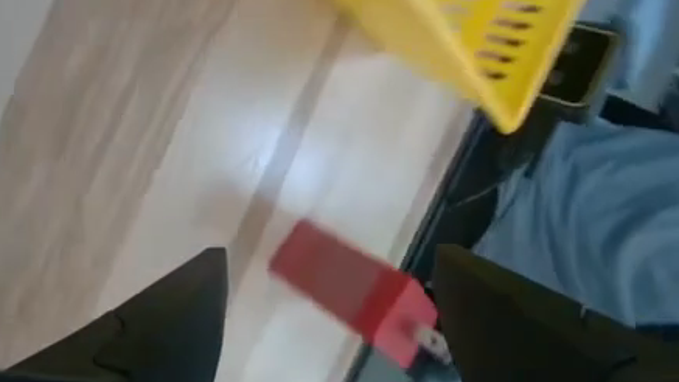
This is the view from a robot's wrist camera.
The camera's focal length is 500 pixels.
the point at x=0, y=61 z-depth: 10.5 centimeters
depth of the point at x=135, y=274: 15.7 centimeters
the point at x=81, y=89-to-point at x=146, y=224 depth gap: 3.1 centimeters
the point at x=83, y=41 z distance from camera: 11.8 centimeters
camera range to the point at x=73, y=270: 13.9 centimeters
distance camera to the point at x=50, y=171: 12.3 centimeters
